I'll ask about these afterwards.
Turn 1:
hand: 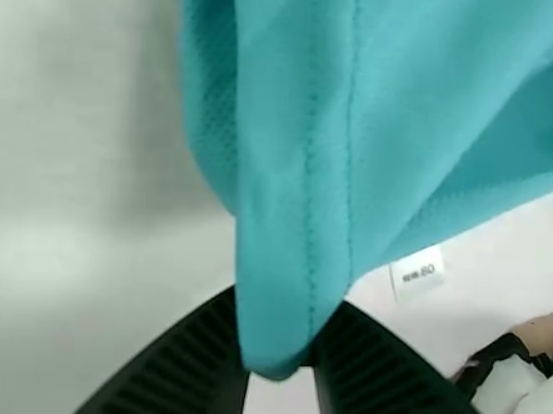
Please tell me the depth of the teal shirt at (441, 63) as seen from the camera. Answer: approx. 11.5 cm
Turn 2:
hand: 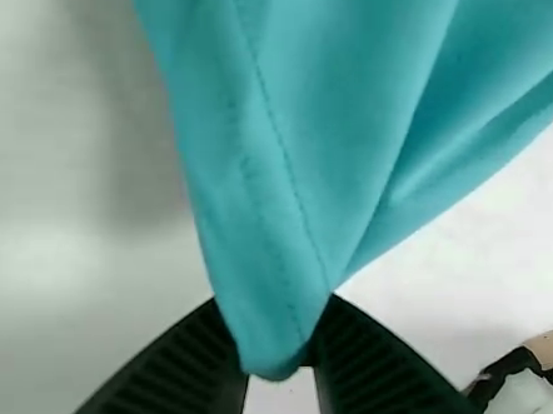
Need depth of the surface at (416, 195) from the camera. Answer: approx. 14.5 cm
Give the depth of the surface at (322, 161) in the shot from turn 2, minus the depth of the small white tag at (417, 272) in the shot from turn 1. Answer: -6.8 cm
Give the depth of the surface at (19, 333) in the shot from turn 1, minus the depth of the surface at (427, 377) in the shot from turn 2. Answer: 7.1 cm
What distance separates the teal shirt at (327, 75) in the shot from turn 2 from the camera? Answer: approx. 11.0 cm
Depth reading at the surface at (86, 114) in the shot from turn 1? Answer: approx. 13.0 cm
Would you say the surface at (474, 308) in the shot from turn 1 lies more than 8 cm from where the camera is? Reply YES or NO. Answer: YES
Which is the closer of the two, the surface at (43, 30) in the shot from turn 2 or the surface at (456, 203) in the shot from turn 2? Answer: the surface at (43, 30) in the shot from turn 2
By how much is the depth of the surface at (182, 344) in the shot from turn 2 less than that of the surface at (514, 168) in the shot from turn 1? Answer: 4.0 cm
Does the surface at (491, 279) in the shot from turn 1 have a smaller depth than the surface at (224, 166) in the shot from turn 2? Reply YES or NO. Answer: NO
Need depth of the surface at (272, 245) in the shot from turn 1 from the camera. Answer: approx. 10.8 cm
